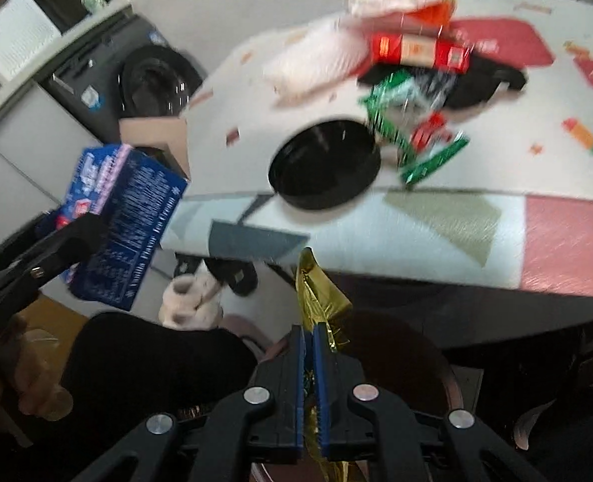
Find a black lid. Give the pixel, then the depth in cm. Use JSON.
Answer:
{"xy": [326, 164], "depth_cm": 25.3}

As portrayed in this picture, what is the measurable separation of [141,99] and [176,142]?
3.851 feet

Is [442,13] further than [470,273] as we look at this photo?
Yes

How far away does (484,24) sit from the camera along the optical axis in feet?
0.950

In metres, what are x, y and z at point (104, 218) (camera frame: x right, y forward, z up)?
(-0.096, 0.132, 0.012)

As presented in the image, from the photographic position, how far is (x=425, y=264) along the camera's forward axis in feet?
0.606

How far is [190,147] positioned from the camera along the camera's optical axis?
1.426ft

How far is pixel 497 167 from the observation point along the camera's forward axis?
0.593 ft

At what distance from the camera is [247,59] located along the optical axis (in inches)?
22.21

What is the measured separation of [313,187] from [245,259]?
3.42 inches

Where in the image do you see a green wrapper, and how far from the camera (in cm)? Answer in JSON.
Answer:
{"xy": [411, 109], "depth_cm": 20.6}

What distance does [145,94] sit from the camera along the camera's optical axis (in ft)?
3.502

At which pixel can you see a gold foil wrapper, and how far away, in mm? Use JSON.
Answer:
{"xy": [321, 299], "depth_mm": 146}

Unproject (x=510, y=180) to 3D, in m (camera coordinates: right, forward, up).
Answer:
(0.146, 0.171, 0.044)

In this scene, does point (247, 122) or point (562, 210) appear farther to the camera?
point (247, 122)

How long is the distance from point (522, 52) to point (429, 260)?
29.1 centimetres

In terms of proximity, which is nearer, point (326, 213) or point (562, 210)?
point (562, 210)

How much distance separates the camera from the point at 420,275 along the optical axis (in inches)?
7.34

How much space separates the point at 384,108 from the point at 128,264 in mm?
201

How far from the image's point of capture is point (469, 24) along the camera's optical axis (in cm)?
30.4
